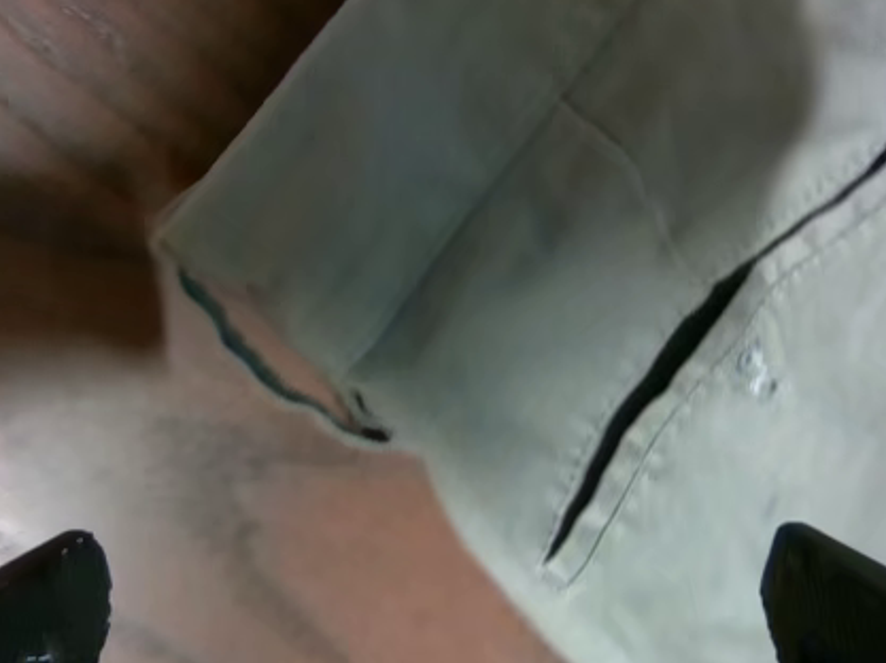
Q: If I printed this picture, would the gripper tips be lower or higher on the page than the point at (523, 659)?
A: Higher
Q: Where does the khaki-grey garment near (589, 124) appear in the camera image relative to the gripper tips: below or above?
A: Above
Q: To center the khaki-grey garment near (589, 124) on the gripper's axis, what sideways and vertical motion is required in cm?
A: right 3.4 and up 4.7
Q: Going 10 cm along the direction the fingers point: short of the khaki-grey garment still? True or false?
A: False
